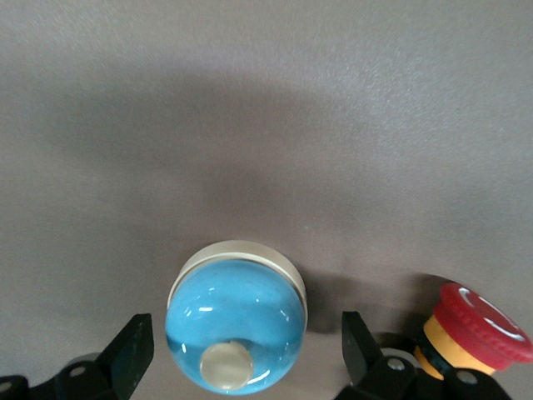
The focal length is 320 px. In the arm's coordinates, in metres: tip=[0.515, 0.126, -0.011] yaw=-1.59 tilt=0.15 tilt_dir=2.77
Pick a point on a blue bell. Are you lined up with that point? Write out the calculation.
Blue bell: pixel (236, 321)
Spot straight below the gripper: (247, 318)
Gap right in the picture: about 0.000 m
Gap up in the picture: about 0.027 m
Picture right, in the arm's axes = (cos(yaw), sin(yaw)) = (cos(-1.59), sin(-1.59)) = (-0.019, -1.000)
Picture up, in the arm's axes = (-sin(yaw), cos(yaw)) = (1.000, -0.019)
Move = gap right * picture right + gap up * picture up = 0.000 * (-0.019, -1.000) + 0.027 * (1.000, -0.019) = (0.027, -0.001) m
New position = tip + move = (0.515, 0.126) + (0.027, -0.001) = (0.542, 0.125) m
Length of the move = sqrt(0.027^2 + (-0.001)^2) = 0.027 m
Lined up (within 0.02 m)? 0.027 >= 0.02, so no
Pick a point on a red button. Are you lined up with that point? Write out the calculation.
Red button: pixel (478, 329)
Spot straight below the gripper: (247, 318)
Gap right in the picture: about 0.093 m
Gap up in the picture: about 0.020 m, after correcting for the viewing angle (in raw pixels, the point is below the landing spot)
Picture right, in the arm's axes = (cos(yaw), sin(yaw)) = (cos(-1.59), sin(-1.59)) = (-0.019, -1.000)
Picture up, in the arm's axes = (-sin(yaw), cos(yaw)) = (1.000, -0.019)
Move = gap right * picture right + gap up * picture up = 0.093 * (-0.019, -1.000) + 0.020 * (1.000, -0.019) = (0.018, -0.093) m
New position = tip + move = (0.515, 0.126) + (0.018, -0.093) = (0.533, 0.033) m
Length of the move = sqrt(0.018^2 + (-0.093)^2) = 0.095 m
Lined up (within 0.02 m)? 0.095 >= 0.02, so no
